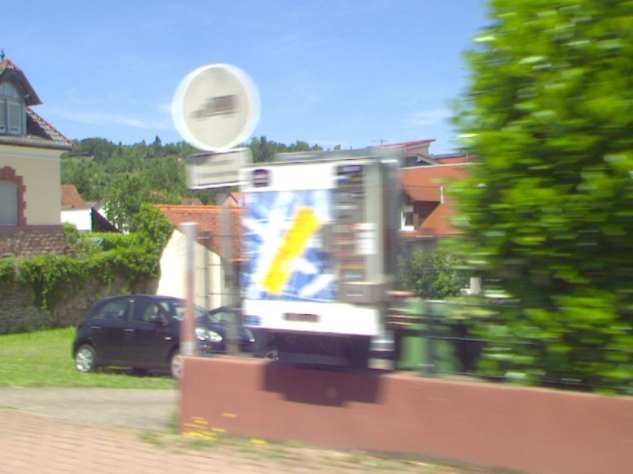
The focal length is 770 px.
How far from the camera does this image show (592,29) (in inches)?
170

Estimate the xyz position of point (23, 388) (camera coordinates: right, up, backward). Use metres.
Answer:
(-3.28, -1.63, -8.40)

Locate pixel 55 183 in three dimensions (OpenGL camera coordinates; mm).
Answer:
(-12936, 2522, -37346)

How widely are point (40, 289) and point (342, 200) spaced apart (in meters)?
27.2

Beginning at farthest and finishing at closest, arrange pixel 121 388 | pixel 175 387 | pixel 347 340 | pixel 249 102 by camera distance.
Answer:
pixel 175 387 > pixel 121 388 > pixel 249 102 > pixel 347 340

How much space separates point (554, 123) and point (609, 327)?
1111 mm

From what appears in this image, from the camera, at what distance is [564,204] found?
4348 mm

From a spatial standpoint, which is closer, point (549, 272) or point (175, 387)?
point (549, 272)

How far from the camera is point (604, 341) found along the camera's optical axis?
4316 millimetres

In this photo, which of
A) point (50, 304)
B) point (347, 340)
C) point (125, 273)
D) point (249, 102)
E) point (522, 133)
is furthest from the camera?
point (125, 273)

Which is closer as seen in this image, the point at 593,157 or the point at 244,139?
the point at 593,157

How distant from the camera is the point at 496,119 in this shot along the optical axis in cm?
476

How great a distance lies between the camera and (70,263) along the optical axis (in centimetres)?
3045

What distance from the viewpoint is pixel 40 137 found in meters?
36.4

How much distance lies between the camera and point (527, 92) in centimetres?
477

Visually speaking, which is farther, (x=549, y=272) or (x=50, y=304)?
(x=50, y=304)

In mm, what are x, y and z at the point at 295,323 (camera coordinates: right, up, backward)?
(-139, -520, -4825)

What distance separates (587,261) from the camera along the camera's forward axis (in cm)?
428

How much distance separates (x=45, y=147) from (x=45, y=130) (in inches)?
46.3

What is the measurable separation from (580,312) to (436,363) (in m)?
1.01

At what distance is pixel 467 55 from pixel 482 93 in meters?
0.40

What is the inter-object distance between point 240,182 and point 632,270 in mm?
2633

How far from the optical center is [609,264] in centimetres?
428
